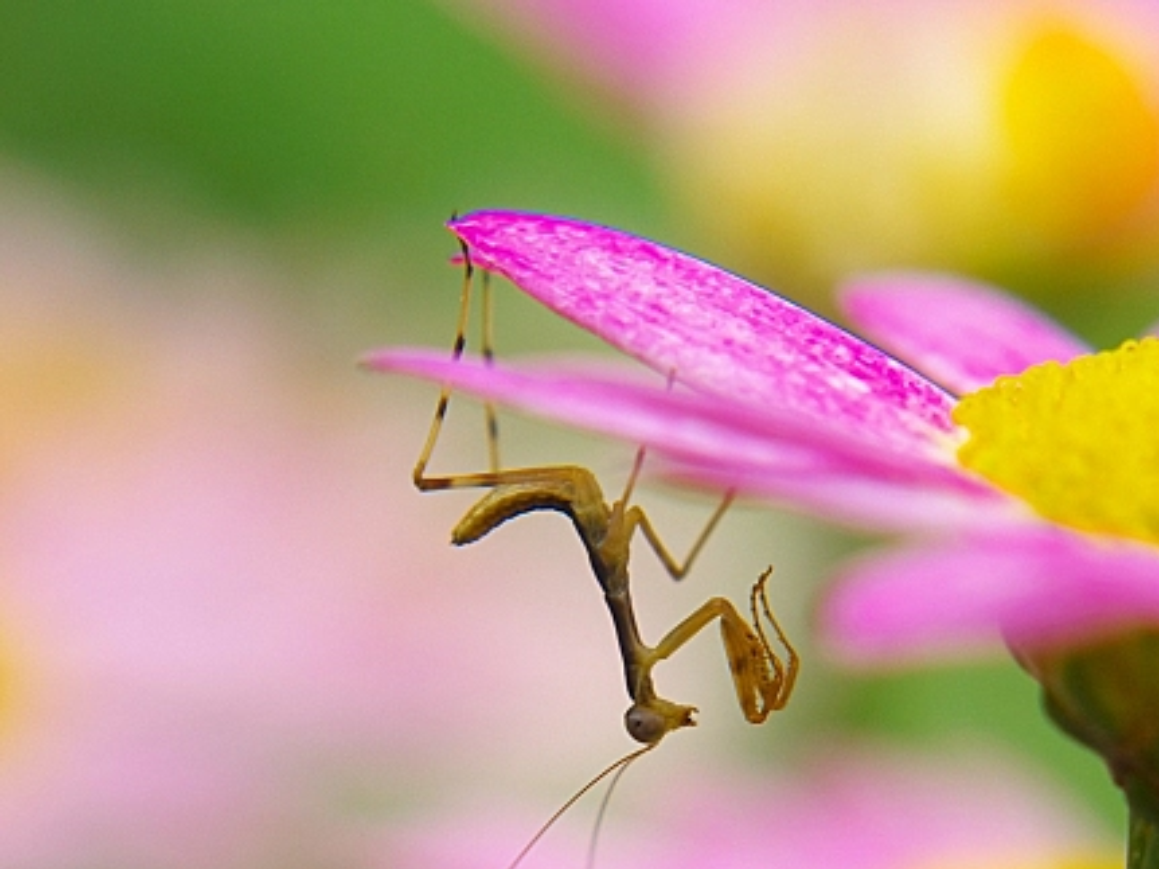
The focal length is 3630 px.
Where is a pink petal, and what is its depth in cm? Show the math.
Pixel: (727, 442)
Opposite edges: (372, 356), (1007, 512)
Apparent size = sqrt((1007 - 372)**2 + (512 - 356)**2) = 654 px
Actual size ~ 1.3 cm
Distance from the camera = focal length * actual size / apparent size = 3630 * 1.3 / 654 = 7.2 cm
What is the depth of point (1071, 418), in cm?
8.2
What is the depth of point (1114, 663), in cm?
7.9
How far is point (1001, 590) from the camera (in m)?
0.072
